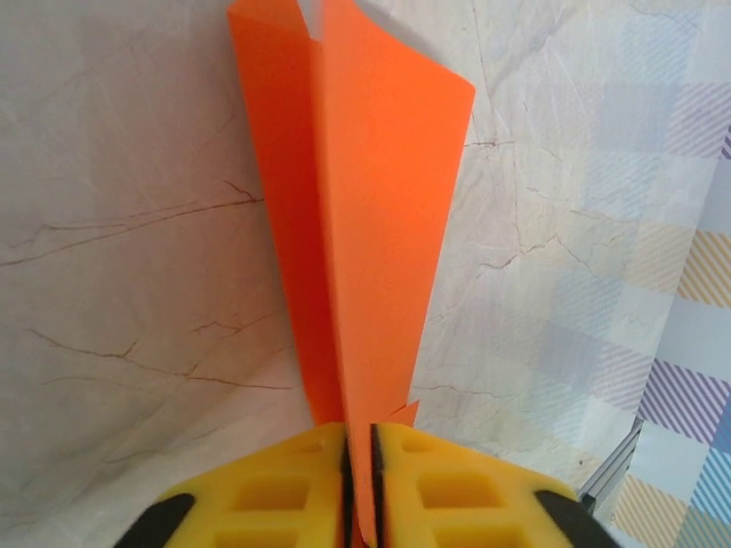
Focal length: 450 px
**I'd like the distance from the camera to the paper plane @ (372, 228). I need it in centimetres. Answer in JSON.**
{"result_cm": 12}

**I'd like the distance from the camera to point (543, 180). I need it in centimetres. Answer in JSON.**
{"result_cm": 19}

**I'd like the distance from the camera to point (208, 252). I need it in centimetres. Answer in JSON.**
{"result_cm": 9}

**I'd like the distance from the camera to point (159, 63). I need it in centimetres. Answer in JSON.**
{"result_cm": 7}

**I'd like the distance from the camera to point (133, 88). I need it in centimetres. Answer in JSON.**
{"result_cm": 7}

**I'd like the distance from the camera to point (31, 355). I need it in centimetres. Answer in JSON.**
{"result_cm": 7}

